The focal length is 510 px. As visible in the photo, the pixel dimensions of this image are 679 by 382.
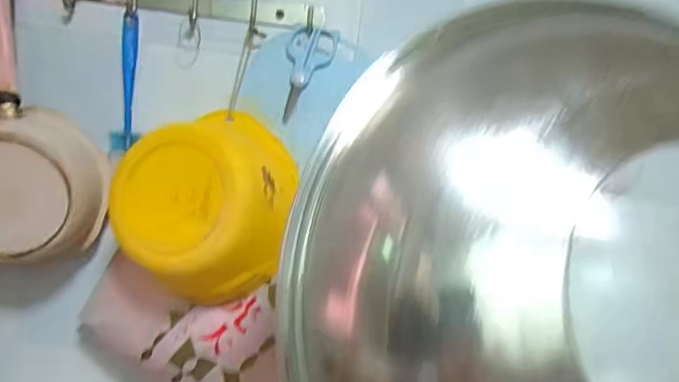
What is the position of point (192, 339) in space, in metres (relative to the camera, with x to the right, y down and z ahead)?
(-0.179, 0.181, 0.620)

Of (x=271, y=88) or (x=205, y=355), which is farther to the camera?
(x=271, y=88)

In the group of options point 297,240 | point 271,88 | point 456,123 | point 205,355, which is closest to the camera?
point 297,240

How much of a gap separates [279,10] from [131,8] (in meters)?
0.205

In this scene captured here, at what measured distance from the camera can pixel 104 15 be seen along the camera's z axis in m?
0.716

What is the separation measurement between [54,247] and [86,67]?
0.263 meters

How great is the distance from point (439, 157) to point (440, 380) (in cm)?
22.7

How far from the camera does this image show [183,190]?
0.533m

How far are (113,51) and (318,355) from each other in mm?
594

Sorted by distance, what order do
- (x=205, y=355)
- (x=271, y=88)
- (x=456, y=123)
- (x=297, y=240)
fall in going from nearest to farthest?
(x=297, y=240) < (x=456, y=123) < (x=205, y=355) < (x=271, y=88)

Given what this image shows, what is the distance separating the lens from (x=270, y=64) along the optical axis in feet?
2.296

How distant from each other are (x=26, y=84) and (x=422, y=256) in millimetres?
649

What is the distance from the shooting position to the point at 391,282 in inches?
12.45

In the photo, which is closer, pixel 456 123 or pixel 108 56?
pixel 456 123

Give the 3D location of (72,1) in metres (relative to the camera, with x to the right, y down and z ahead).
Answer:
(-0.370, -0.264, 0.705)

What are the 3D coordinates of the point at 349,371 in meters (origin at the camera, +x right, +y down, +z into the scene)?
(0.006, 0.115, 0.324)

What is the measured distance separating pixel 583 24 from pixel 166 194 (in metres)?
0.429

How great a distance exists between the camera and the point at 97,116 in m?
0.739

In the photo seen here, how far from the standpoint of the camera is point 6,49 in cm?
67.3

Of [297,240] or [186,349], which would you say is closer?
[297,240]

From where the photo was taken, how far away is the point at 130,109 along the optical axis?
0.713 m

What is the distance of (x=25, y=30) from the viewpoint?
2.287 ft

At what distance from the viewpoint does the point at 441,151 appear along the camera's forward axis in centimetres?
48.6
